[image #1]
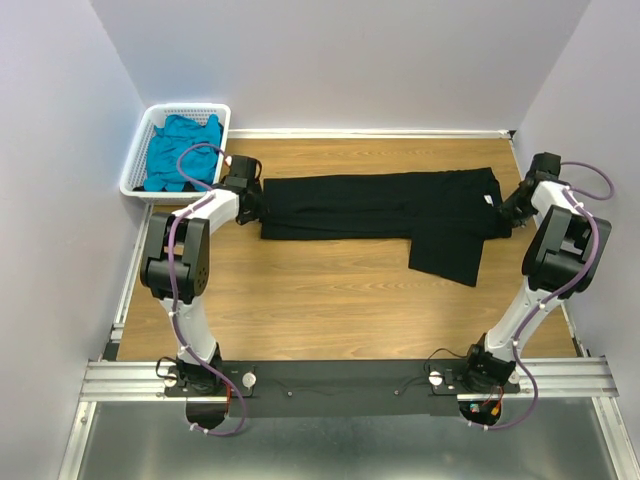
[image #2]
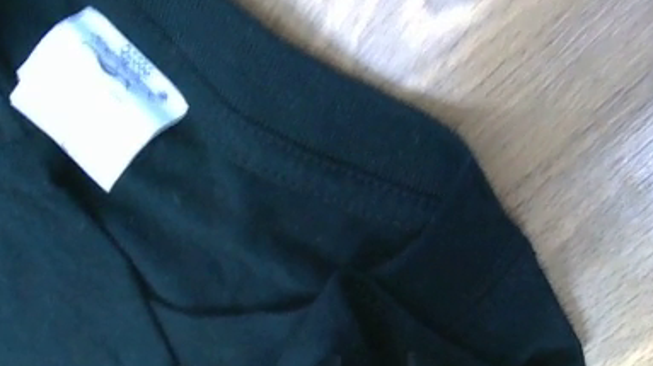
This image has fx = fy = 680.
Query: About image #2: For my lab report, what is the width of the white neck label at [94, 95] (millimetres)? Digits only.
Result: 31
